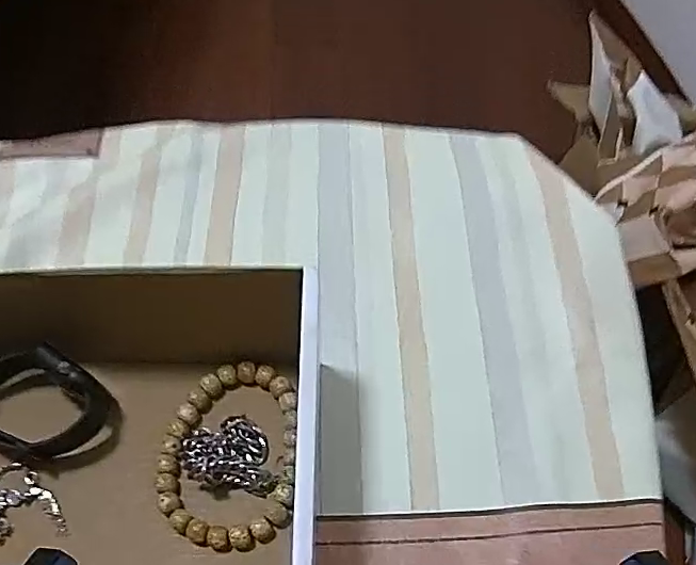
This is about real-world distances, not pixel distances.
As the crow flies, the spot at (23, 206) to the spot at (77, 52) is 1046 millimeters.
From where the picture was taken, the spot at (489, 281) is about 327 millimeters away.
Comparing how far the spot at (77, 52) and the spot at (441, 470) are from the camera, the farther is the spot at (77, 52).
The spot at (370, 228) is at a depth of 347 millimeters.
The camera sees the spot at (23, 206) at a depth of 354 millimeters.
